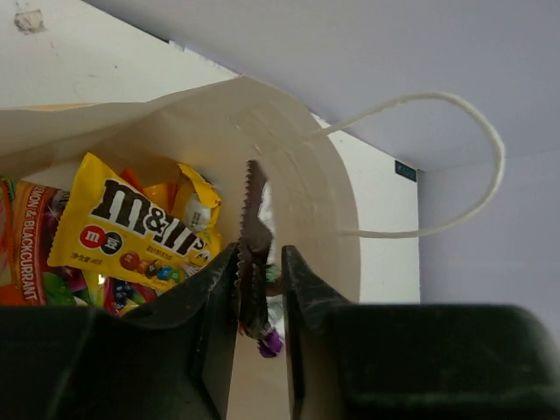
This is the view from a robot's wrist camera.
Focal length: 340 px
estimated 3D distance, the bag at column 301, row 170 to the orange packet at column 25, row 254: 16.7 cm.
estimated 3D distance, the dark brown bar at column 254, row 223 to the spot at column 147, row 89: 35.5 cm.
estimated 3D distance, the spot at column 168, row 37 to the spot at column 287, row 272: 44.4 cm.
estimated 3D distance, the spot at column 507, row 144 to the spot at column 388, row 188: 25.2 cm.
